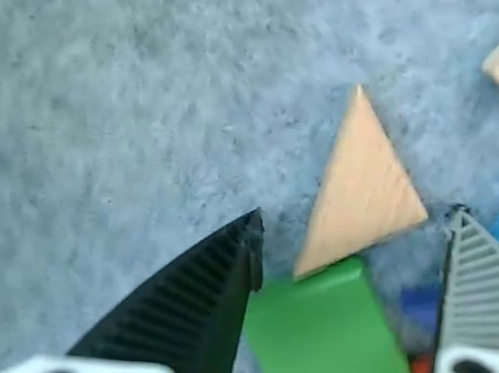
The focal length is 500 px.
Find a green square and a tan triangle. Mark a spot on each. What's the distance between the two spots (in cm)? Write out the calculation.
Green square: pixel (319, 330), depth ≈ 12.4 cm
Tan triangle: pixel (364, 185), depth ≈ 11.3 cm
Gap in the image plane ≈ 3.8 cm
Depth gap = 12.4 - 11.3 = 1.1 cm
Straight-line distance = sqrt(gap in the image plane^2 + depth gap^2) = sqrt(3.8^2 + 1.1^2) = 4.0 cm
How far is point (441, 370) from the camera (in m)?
0.073
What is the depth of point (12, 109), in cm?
11.7
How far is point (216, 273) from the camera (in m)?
0.101
